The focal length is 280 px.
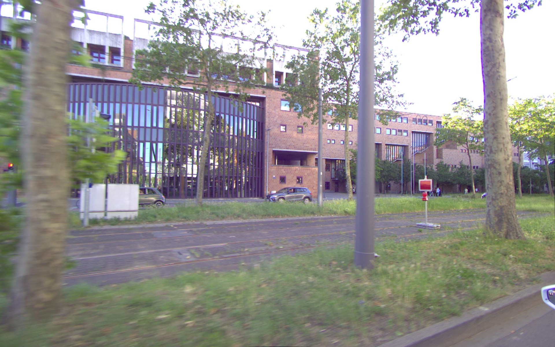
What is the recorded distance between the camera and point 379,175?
58.8 m

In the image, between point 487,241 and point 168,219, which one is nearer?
point 487,241

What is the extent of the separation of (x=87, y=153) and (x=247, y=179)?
32.6 metres

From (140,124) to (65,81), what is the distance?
100 ft

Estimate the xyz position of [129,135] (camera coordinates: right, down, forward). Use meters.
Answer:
(-15.64, -3.99, 29.57)

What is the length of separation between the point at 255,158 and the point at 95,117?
33.6 metres

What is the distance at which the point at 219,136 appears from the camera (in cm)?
3326

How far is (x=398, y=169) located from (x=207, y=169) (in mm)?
43903

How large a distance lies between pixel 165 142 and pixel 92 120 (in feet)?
110

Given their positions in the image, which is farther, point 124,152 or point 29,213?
point 124,152

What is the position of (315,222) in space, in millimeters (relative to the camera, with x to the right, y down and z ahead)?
(1480, 1854, 11615)

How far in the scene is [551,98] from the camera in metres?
38.6

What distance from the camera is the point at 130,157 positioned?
29.5 metres

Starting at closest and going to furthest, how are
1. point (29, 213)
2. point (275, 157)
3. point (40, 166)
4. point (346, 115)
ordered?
point (40, 166)
point (29, 213)
point (346, 115)
point (275, 157)

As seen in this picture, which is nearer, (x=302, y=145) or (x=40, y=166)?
(x=40, y=166)

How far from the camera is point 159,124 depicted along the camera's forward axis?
99.4 feet

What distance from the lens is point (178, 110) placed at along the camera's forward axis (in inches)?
1385

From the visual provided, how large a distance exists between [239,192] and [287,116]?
11772 mm

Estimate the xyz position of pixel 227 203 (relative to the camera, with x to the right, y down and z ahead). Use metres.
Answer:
(-2.83, 1.47, 15.41)

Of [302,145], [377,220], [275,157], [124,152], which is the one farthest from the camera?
[275,157]

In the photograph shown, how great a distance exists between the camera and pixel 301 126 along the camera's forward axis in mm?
38853

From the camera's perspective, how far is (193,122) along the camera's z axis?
3169cm

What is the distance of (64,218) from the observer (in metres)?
10.5
